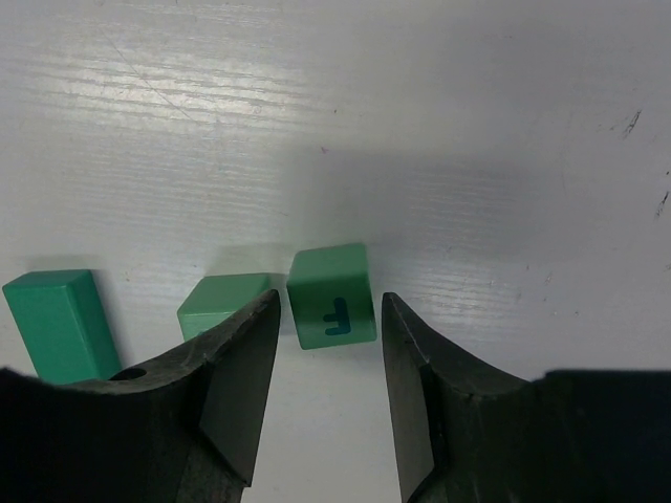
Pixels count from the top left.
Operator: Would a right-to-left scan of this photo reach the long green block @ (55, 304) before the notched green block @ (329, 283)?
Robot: No
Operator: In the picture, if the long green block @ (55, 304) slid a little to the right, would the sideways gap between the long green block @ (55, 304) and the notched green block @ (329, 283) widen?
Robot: No
